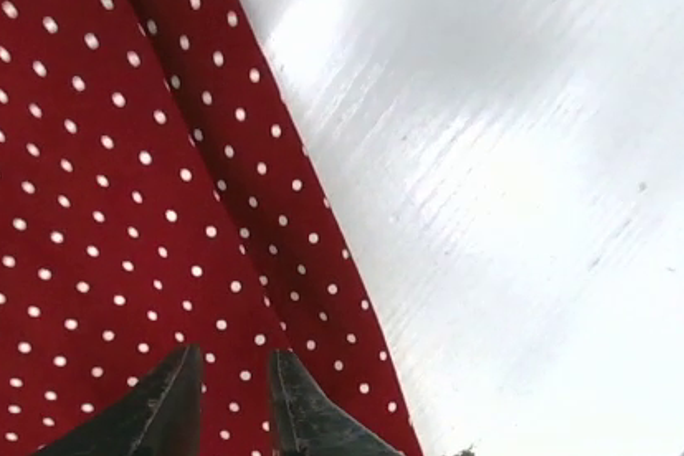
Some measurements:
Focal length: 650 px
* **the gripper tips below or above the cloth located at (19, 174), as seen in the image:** below
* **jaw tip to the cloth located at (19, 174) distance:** 10 cm
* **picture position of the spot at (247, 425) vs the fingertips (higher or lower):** lower
